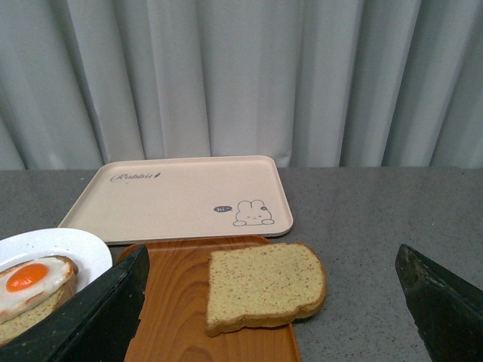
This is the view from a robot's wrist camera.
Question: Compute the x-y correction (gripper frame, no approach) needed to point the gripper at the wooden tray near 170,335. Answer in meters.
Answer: Left 0.088 m; down 0.242 m.

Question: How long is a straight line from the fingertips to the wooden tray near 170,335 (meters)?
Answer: 0.287 m.

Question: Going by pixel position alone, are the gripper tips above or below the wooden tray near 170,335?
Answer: Above.

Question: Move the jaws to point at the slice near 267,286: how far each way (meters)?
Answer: Right 0.022 m; down 0.212 m.

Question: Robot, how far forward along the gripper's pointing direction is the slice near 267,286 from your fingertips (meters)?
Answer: 0.171 m.

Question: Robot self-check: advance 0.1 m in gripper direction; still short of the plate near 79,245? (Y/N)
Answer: Y.

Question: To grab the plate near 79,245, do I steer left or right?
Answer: Left.

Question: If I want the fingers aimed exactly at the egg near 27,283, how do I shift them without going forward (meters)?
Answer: Left 0.259 m; down 0.204 m.

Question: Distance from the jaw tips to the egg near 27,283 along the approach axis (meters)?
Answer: 0.166 m.

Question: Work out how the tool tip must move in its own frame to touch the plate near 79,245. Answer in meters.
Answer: Left 0.242 m; down 0.221 m; forward 0.250 m.

